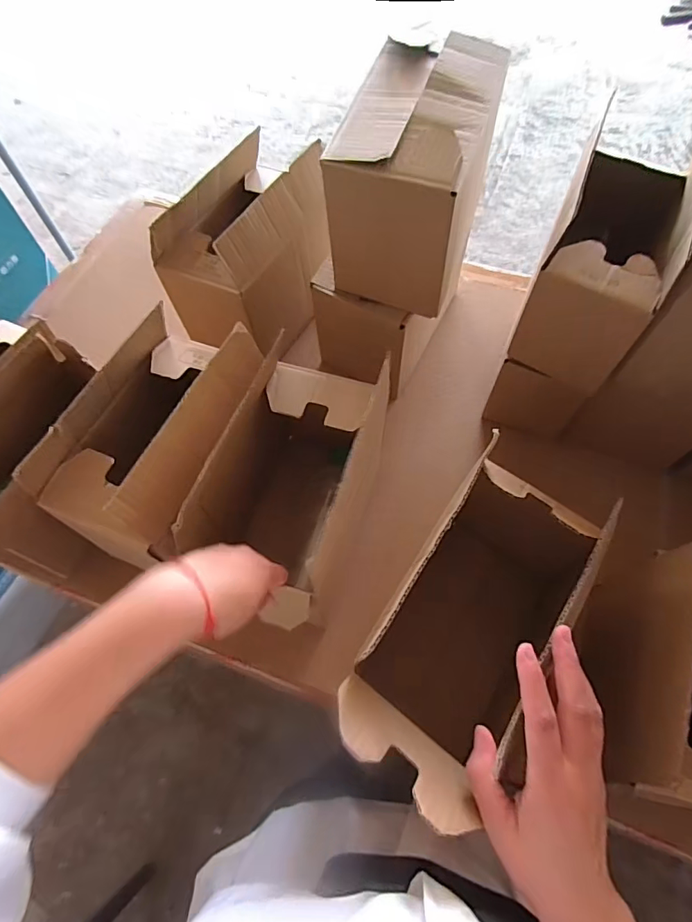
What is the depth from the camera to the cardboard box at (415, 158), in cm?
51.7
